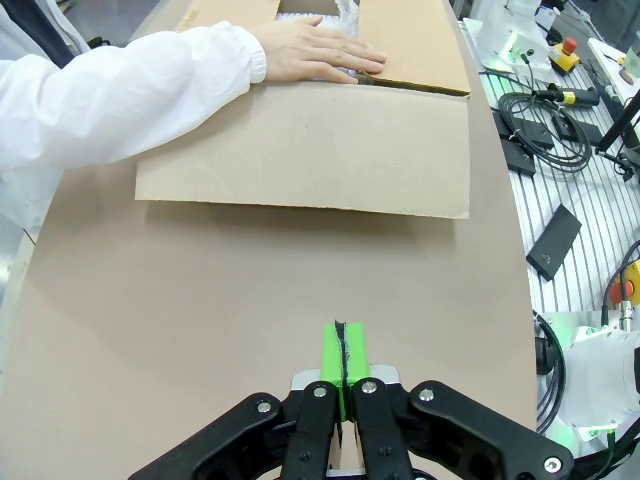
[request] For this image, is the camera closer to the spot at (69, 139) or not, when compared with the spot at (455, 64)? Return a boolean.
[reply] true
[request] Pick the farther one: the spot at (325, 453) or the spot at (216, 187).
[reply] Of the spot at (325, 453) and the spot at (216, 187), the camera is farther from the spot at (216, 187).
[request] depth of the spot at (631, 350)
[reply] By my estimate, the spot at (631, 350) is 12.5 in from the camera.
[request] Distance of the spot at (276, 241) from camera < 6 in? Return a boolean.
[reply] false
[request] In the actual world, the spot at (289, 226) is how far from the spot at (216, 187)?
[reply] The distance from the spot at (289, 226) to the spot at (216, 187) is 3.5 in.
